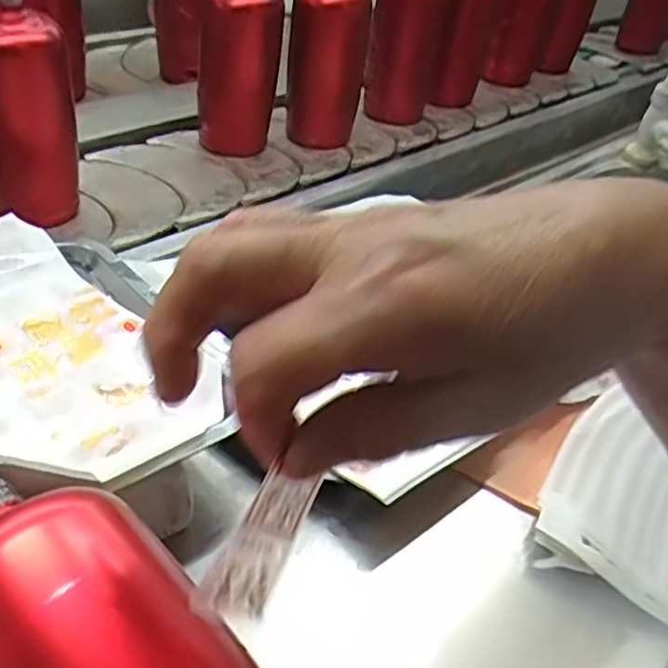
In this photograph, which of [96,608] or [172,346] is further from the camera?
[96,608]

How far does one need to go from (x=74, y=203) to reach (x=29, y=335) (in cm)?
21.5

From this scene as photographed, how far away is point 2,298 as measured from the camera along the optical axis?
0.48 meters

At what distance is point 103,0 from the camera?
1.61 meters

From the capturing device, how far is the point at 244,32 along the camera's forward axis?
0.72m

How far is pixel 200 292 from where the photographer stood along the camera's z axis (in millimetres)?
183

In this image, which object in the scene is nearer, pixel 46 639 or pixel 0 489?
pixel 46 639

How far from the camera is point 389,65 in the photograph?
887 millimetres

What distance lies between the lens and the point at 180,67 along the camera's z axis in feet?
3.08

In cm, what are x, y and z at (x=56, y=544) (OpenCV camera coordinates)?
(-9.6, 7.3, 23.2)

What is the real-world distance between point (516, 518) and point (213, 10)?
22.58 inches

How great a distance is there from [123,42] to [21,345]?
2.228 feet

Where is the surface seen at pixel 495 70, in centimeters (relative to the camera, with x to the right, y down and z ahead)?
(27.9, -45.6, 124.6)

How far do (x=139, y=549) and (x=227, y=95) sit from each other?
0.62m

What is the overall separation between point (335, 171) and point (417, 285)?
625 millimetres

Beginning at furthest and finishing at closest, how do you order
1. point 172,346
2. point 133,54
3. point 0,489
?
point 133,54
point 0,489
point 172,346

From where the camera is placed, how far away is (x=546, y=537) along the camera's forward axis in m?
0.40

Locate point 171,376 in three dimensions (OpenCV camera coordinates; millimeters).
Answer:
(-47, 12, 197)

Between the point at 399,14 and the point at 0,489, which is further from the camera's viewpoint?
the point at 399,14

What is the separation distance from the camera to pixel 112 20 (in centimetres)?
162.3

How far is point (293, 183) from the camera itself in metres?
0.74

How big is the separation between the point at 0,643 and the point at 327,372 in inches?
5.63

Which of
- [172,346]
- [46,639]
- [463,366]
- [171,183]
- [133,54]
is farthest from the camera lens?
[133,54]
